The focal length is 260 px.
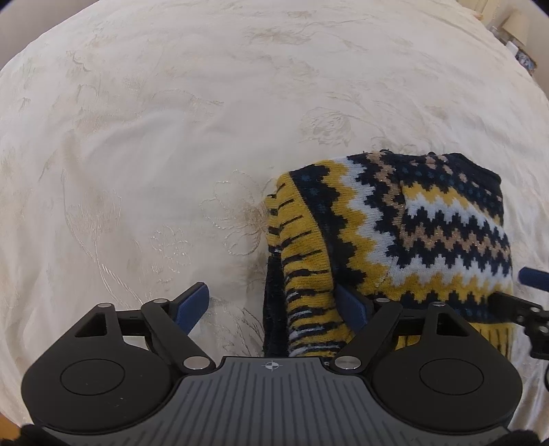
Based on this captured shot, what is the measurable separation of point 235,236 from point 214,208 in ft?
0.087

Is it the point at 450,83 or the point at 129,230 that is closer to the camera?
the point at 129,230

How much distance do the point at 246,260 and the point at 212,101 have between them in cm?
14.9

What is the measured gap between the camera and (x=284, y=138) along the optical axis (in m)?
0.197

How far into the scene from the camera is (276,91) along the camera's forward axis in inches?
8.41

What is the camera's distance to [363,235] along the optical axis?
140mm

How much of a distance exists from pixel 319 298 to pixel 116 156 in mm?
204

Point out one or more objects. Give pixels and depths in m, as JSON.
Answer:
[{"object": "bedspread", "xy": [172, 137], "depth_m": 0.200}]

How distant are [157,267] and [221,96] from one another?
159 mm

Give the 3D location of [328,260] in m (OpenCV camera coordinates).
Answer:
(0.031, 0.018, 0.139)

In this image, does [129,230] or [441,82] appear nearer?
[129,230]

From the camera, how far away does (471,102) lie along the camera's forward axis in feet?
0.778

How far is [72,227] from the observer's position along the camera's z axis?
0.538 ft

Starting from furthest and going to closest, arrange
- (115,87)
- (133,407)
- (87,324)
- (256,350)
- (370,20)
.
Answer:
(370,20), (115,87), (256,350), (87,324), (133,407)

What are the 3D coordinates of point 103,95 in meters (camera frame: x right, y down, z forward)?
(-0.189, -0.149, 0.208)

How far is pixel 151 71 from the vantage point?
215 millimetres

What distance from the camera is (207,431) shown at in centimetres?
3.8

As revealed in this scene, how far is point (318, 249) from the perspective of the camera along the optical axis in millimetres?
141
